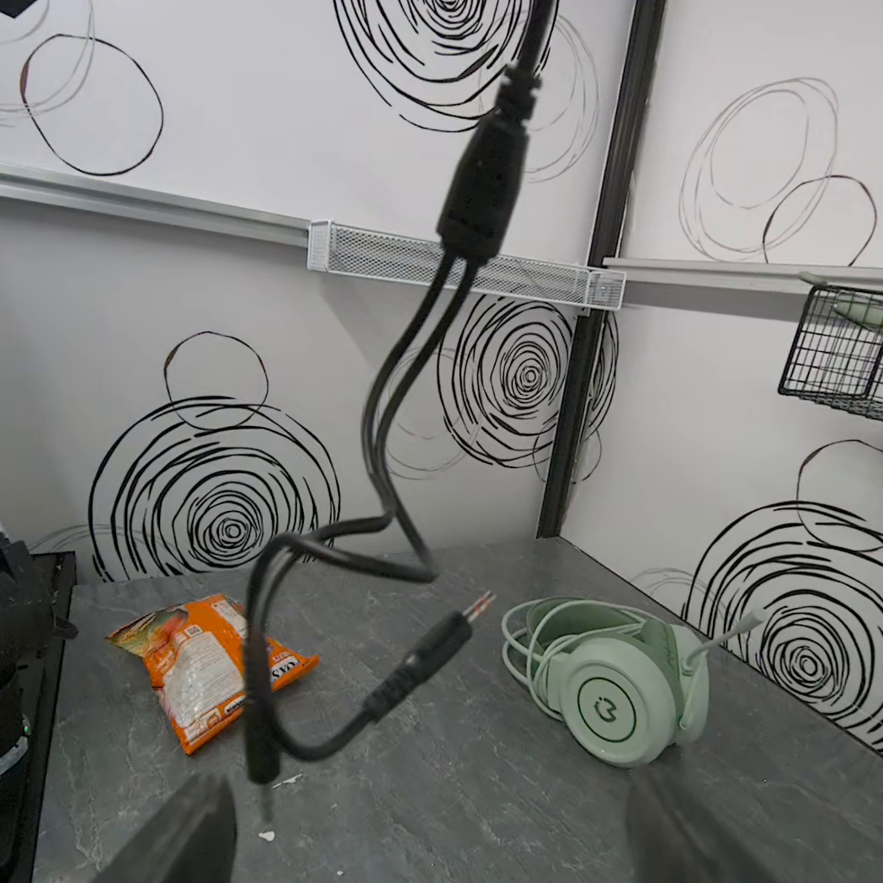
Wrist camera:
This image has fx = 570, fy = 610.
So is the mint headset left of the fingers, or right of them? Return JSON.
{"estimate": "right"}
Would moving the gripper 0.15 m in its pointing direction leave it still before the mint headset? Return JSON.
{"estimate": true}
